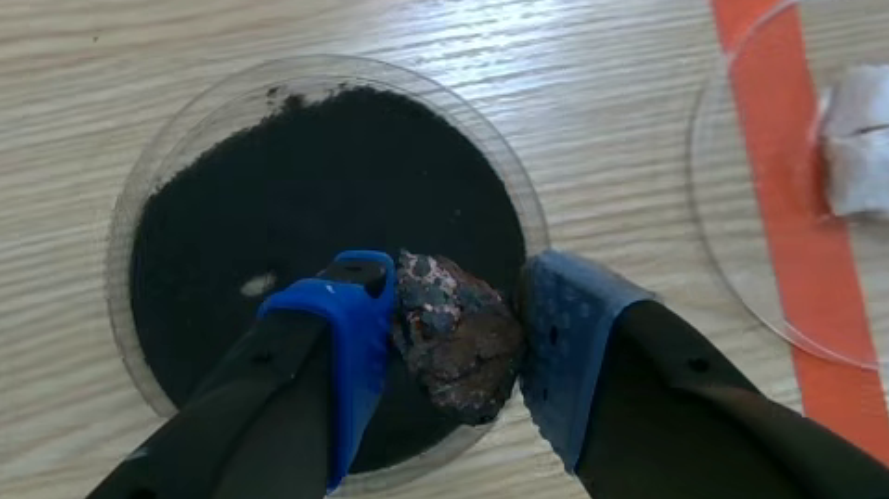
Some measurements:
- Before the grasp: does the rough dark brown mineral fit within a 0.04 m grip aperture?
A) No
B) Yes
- B
